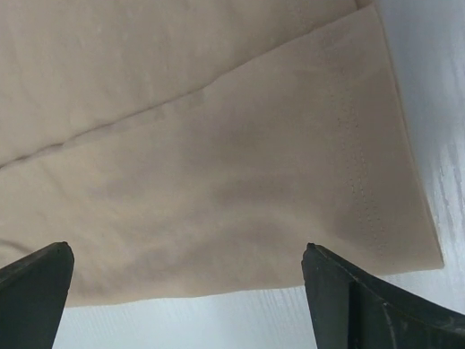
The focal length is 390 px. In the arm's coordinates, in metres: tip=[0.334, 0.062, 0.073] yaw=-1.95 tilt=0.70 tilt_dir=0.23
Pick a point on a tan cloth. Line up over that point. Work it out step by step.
Tan cloth: pixel (186, 196)
Going straight down, the gripper lands at: (234, 210)
Offset right in the picture ≈ -0.028 m
Offset up in the picture ≈ 0.005 m
Picture right, in the arm's axes = (cos(yaw), sin(yaw)) = (cos(-1.95), sin(-1.95)) = (-0.370, -0.929)
Picture up, in the arm's axes = (-sin(yaw), cos(yaw)) = (0.929, -0.370)
Move = offset right × picture right + offset up × picture up = -0.028 × (-0.370, -0.929) + 0.005 × (0.929, -0.370) = (0.015, 0.024) m
New position = tip + move = (0.334, 0.062) + (0.015, 0.024) = (0.349, 0.086) m
Length of the move = √(0.015² + 0.024²) = 0.028 m
Lined up to begin with (within 0.02 m)? 0.028 ≥ 0.02, so no
